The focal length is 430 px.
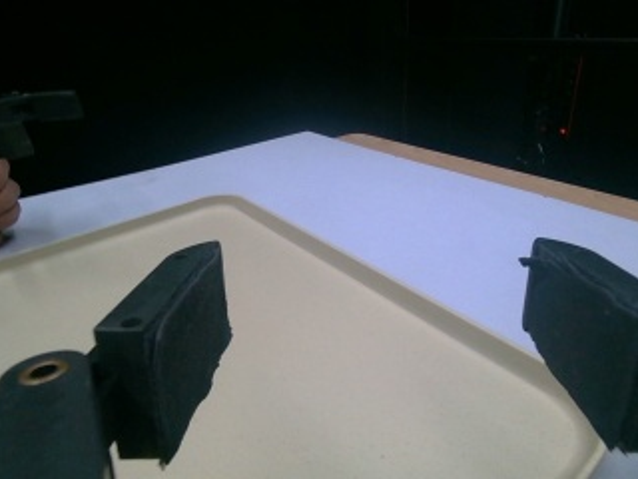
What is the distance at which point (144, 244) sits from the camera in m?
0.383

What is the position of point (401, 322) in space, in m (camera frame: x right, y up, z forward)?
(0.050, -0.050, 0.260)

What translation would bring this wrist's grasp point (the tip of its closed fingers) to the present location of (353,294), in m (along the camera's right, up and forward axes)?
(0.010, -0.030, 0.177)

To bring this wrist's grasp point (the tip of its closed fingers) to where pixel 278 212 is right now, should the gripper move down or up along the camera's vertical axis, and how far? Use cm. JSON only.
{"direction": "up", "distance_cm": 3.3}

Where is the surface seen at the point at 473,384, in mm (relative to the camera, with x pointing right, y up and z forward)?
(78, -72, 213)

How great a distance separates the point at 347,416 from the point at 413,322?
3.04 inches

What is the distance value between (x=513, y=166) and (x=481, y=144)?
6.21 inches

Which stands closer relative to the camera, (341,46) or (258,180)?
(258,180)

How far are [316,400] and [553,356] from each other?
14.7 centimetres

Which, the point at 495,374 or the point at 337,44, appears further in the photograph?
the point at 337,44

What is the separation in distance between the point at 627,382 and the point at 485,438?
13.9cm

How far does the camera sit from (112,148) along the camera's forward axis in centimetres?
82.4

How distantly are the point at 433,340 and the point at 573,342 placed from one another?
0.168 metres

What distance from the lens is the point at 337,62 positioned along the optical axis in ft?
3.838

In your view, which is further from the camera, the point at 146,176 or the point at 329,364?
the point at 146,176

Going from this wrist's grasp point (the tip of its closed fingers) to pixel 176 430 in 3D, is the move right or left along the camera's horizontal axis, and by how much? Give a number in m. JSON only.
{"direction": "left", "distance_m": 0.037}

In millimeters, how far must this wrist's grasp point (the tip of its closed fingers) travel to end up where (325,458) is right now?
116

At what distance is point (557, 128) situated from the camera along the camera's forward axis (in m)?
1.859

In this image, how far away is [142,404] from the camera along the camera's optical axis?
2.65 inches

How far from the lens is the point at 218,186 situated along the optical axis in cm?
50.6

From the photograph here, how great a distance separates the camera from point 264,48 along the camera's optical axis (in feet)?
3.232

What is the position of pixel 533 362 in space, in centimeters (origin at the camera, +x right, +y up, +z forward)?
(10.5, -6.0, 20.8)

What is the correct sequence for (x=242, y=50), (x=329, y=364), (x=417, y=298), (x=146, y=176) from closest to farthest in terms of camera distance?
(x=329, y=364) < (x=417, y=298) < (x=146, y=176) < (x=242, y=50)

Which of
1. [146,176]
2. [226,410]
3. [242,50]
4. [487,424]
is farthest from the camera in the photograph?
[242,50]

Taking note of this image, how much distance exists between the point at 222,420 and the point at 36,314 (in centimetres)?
17.4

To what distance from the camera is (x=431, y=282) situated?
299mm

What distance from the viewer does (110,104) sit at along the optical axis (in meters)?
0.798
